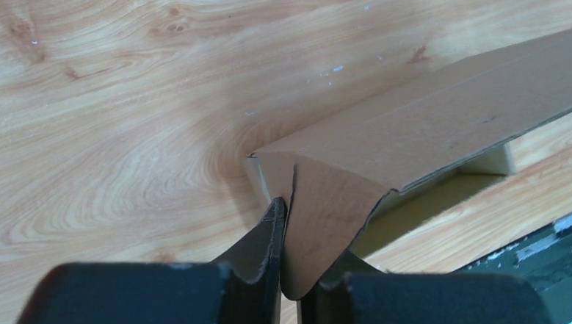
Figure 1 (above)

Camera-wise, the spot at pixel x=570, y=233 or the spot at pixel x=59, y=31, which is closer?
the spot at pixel x=59, y=31
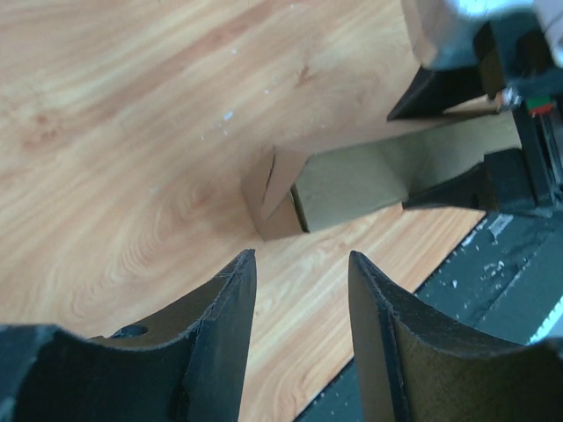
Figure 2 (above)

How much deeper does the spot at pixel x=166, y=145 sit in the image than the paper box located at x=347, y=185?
7.8 centimeters
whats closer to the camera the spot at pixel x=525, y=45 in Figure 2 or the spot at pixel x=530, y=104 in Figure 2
the spot at pixel x=525, y=45 in Figure 2
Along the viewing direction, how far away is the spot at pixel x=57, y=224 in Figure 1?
21.5 centimeters
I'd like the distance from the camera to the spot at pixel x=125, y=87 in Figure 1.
21.7 centimeters
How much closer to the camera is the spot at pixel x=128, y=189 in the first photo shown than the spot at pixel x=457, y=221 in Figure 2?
12.0 centimeters
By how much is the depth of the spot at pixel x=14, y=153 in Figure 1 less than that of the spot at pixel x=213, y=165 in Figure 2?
8.6 centimeters
